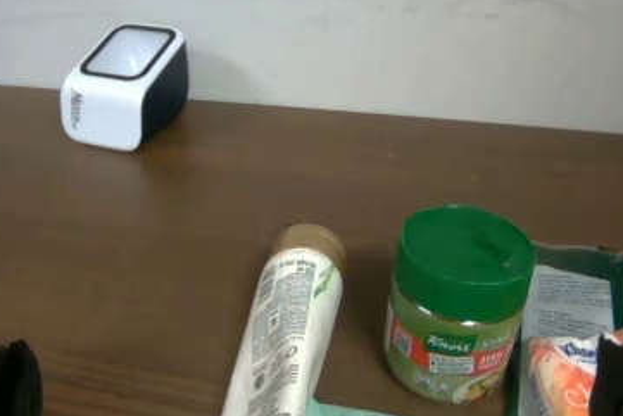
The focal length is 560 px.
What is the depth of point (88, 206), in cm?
44.8
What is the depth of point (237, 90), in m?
0.644
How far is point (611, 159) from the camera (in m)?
0.540
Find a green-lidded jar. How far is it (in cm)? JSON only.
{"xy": [465, 264], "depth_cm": 26.0}
